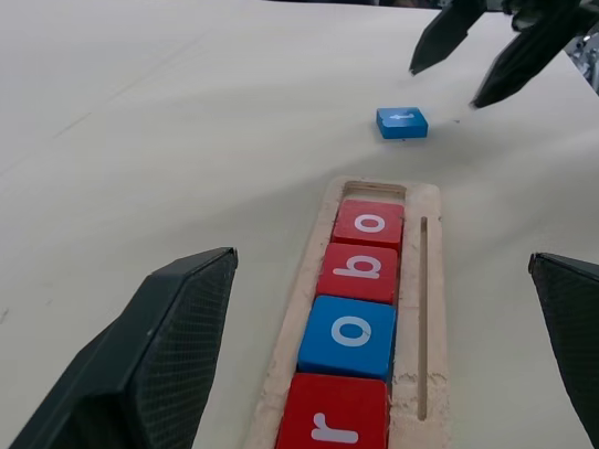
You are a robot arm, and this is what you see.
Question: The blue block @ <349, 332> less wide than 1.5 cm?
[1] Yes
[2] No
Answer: 2

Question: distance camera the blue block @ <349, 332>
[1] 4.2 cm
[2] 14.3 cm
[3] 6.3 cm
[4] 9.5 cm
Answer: 2

